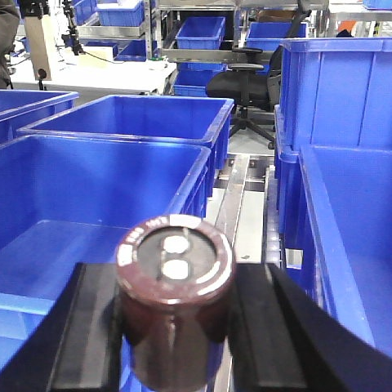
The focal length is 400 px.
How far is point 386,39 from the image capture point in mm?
521

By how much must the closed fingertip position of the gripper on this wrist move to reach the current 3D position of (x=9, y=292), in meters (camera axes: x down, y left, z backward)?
(0.100, 0.237, -0.400)

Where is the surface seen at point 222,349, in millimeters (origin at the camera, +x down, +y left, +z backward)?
(29, -5, -78)

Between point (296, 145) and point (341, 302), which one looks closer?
point (341, 302)

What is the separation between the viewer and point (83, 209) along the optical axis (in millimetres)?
683

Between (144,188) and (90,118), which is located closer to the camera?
(144,188)

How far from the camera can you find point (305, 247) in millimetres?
571

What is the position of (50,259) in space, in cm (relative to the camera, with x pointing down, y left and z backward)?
(9.5, 21.5, -59.0)

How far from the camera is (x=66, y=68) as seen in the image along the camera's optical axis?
6.388ft

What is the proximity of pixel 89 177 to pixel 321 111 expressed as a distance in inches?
14.69

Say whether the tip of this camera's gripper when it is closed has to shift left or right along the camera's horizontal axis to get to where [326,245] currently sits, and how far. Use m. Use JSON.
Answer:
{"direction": "right", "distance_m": 0.108}

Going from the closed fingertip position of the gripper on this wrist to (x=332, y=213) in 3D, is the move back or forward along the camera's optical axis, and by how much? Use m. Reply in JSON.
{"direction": "forward", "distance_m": 0.256}

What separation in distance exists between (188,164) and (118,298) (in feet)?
1.748

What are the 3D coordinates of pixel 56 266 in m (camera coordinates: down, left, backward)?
(0.102, 0.200, -0.575)

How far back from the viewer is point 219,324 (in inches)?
3.37

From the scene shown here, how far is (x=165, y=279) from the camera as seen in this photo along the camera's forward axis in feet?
0.275

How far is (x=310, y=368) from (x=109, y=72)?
1.933 meters

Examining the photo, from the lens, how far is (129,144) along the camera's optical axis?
0.626m

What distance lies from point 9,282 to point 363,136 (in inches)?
20.59

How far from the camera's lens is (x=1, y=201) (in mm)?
593

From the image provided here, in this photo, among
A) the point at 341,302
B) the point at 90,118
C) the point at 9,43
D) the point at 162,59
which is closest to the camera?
the point at 341,302

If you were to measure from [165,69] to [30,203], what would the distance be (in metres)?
1.441

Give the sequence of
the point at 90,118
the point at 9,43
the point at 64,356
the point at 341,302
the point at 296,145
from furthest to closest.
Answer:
the point at 9,43
the point at 90,118
the point at 296,145
the point at 341,302
the point at 64,356

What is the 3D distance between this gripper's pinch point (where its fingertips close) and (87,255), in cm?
50.9

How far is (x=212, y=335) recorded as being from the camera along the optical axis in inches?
3.29

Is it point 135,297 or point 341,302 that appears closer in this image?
point 135,297

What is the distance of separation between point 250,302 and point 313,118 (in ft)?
1.731
